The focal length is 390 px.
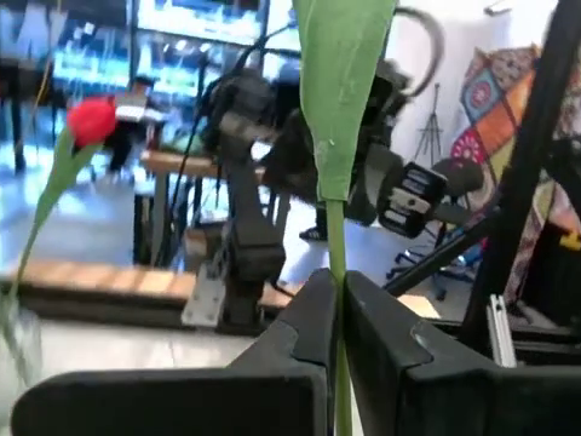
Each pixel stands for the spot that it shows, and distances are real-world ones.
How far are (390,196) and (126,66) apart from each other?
4067 millimetres

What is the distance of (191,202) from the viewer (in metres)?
2.52

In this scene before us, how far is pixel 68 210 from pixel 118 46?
1614mm

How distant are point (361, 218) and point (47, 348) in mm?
445

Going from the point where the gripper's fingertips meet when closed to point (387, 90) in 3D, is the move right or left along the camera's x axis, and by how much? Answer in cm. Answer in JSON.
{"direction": "right", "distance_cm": 5.9}

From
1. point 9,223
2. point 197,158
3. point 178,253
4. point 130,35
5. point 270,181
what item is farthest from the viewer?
point 130,35

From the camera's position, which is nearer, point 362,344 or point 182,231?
point 362,344

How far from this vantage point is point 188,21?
3.74m

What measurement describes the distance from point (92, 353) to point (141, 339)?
59mm

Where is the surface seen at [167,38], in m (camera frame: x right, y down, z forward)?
(-1.161, -1.702, 3.745)

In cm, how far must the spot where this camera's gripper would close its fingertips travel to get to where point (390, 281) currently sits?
47.7

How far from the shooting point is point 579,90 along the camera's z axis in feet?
7.08

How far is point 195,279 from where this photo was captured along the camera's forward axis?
0.70 m

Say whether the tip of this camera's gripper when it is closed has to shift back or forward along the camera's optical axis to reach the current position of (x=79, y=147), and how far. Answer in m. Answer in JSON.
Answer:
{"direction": "forward", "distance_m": 0.249}

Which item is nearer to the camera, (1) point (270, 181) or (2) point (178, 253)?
(1) point (270, 181)

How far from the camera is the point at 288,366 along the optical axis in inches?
2.27

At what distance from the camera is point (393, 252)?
338.1 centimetres

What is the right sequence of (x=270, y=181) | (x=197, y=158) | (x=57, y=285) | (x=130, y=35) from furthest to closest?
(x=130, y=35) > (x=197, y=158) > (x=57, y=285) > (x=270, y=181)

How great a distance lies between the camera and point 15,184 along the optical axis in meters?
3.69

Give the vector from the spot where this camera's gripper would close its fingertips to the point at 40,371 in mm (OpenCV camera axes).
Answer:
(-274, 140, 303)

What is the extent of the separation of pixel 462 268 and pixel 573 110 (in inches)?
49.19

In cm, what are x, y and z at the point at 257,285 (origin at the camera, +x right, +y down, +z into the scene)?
(-4.7, 9.6, 56.0)

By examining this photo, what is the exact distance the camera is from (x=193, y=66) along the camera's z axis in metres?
3.84

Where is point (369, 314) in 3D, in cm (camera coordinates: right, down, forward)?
(1.6, 1.9, 7.7)

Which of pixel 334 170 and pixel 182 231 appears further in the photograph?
pixel 182 231

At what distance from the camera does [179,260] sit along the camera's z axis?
7.156ft

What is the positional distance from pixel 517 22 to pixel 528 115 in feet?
11.70
